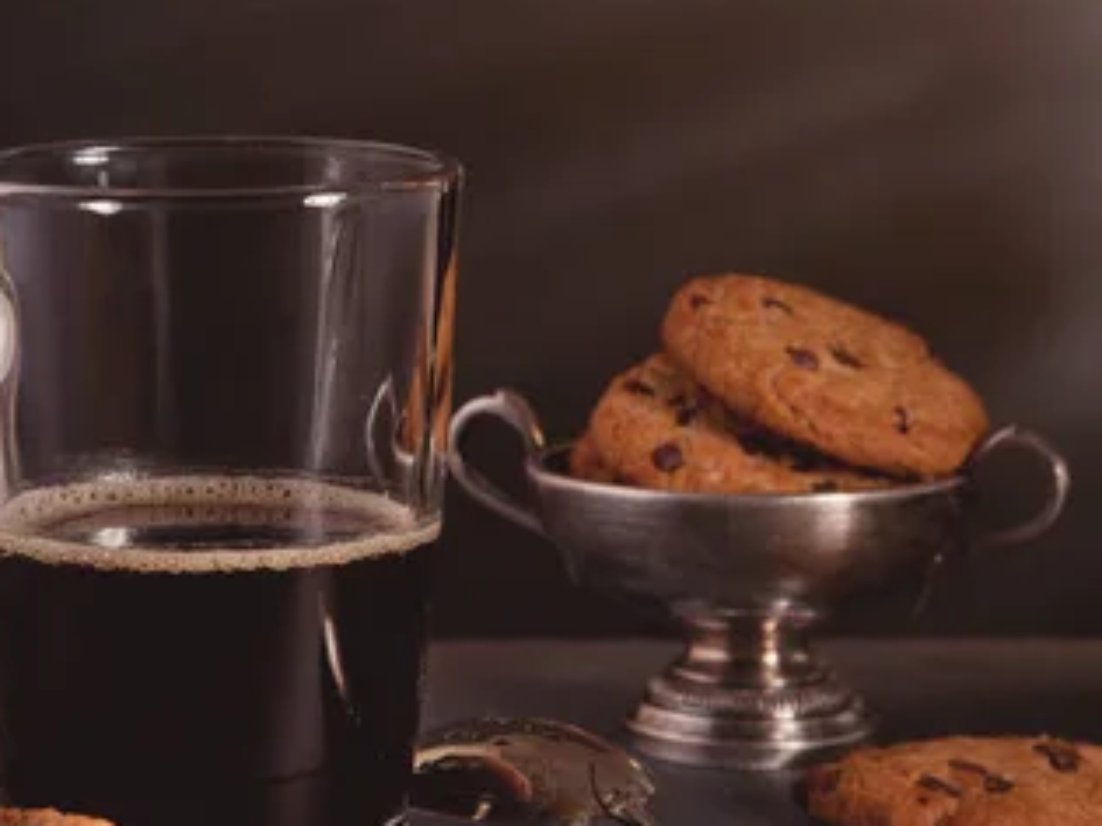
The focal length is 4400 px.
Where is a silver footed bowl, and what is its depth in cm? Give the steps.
Pixel: (753, 579)
Endpoints: (453, 474), (1033, 537)
Size in the image = √((1033 − 453)² + (537 − 474)²) = 583 px
Real size ≈ 10.6 cm
Depth = focal length × real size / size in the image = 4400 × 10.6 / 583 = 80.0 cm
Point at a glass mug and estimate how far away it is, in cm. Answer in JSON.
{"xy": [166, 488], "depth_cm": 67.4}
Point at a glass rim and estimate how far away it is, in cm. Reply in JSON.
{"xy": [204, 148], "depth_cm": 71.3}
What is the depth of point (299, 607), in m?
0.67
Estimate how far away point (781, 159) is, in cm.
94.9
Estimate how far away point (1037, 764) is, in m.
0.74
